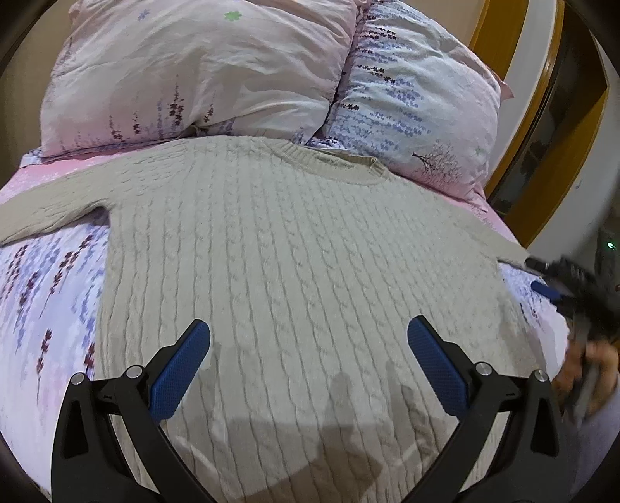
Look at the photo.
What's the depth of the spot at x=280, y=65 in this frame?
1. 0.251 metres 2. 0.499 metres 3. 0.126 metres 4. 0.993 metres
1. 0.251 metres
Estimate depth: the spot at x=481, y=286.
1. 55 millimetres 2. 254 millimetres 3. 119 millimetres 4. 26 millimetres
2. 254 millimetres
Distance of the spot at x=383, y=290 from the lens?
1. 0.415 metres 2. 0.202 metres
2. 0.202 metres
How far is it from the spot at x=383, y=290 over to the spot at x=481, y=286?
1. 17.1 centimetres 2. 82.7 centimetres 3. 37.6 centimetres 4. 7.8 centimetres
1. 17.1 centimetres
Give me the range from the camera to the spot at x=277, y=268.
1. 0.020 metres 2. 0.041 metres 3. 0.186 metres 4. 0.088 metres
3. 0.186 metres
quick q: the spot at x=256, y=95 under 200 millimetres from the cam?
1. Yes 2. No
2. No
